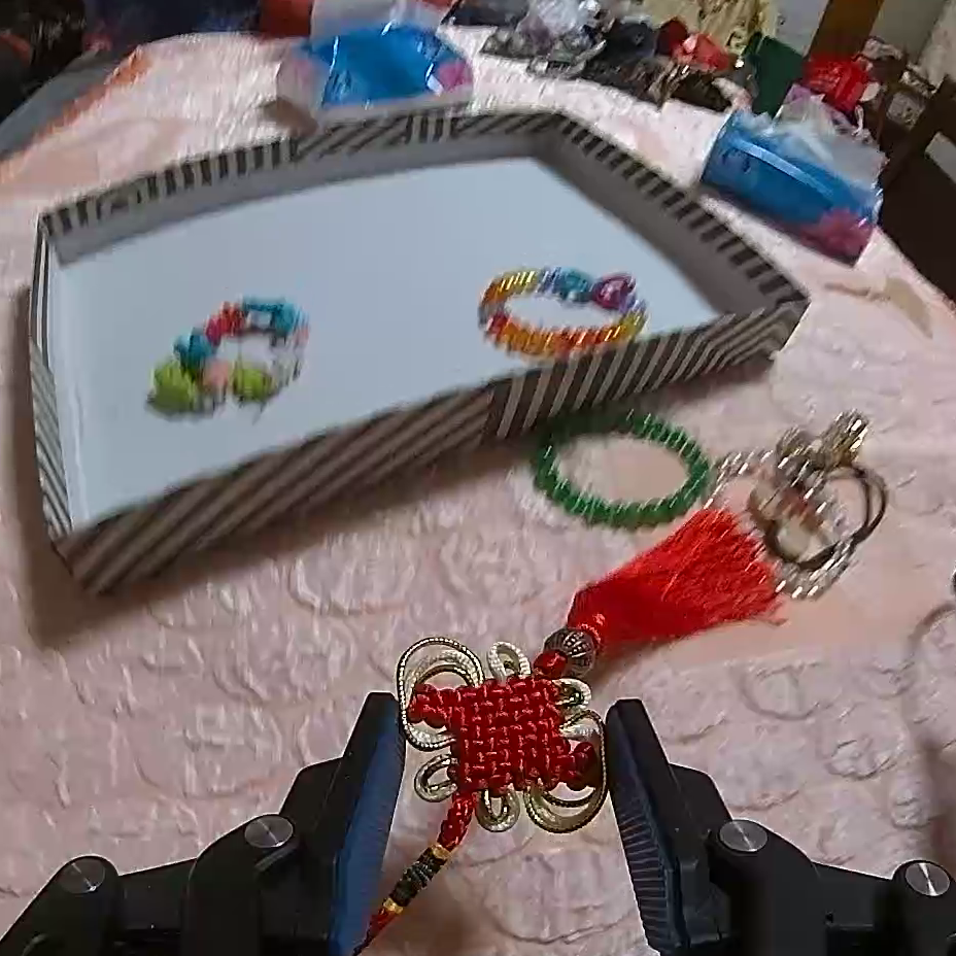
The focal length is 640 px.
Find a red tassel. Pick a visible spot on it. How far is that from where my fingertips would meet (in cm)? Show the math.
Where the fingertips would meet: pixel (500, 733), depth ≈ 13.1 cm
Red tassel: pixel (707, 574), depth ≈ 21.4 cm
Ahead = object depth − fingertip depth = 21.4 − 13.1 = 8.3 cm
Right of the fingertips ≈ 7.2 cm
Down from the fingertips ≈ -3.3 cm
Straight-line distance = √(ahead² + right² + down²) = √(8.3² + 7.2² + (-3.3)²) = 11.5 cm
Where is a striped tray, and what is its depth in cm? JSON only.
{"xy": [117, 546], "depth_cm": 16.5}
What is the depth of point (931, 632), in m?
0.224
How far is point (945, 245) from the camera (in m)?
0.696
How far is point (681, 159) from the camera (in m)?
0.422
